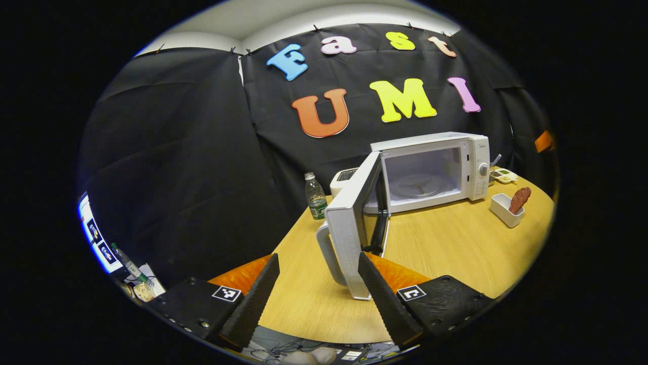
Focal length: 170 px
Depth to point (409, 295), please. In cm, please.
roughly 5.9 cm
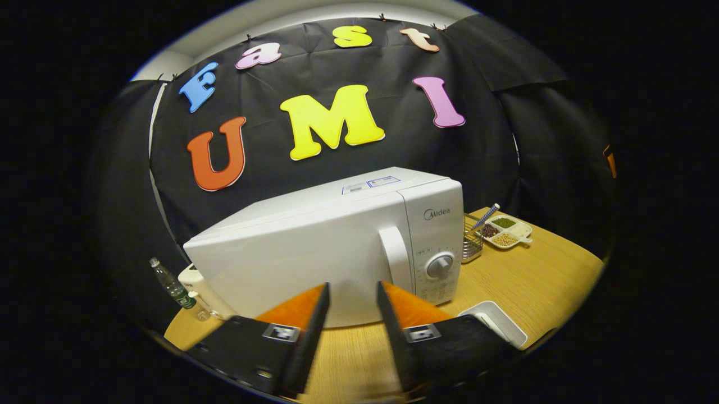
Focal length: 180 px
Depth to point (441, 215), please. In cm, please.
roughly 17.3 cm
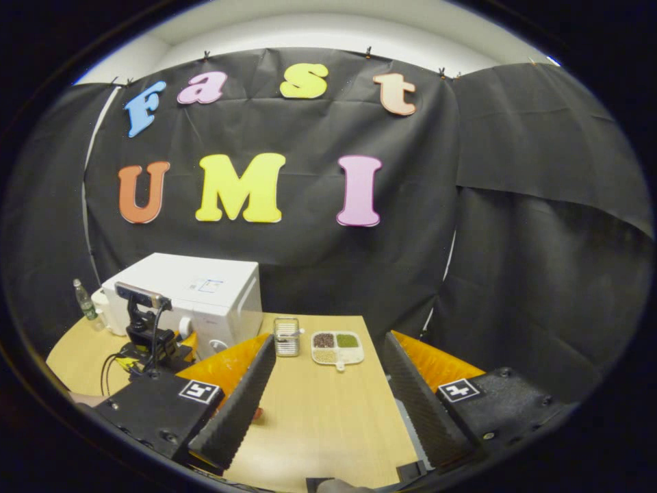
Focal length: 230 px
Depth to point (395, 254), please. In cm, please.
roughly 89.2 cm
